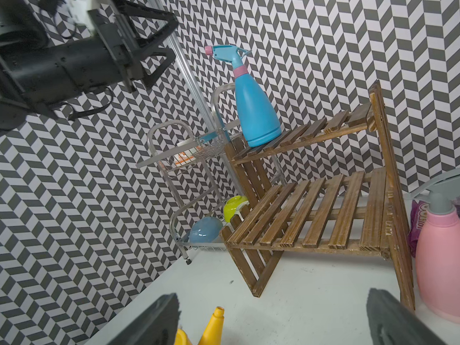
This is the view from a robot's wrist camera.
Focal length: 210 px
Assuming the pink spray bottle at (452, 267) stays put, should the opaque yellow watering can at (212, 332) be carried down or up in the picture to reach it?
up
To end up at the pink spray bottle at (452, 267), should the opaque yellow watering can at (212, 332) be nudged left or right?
right
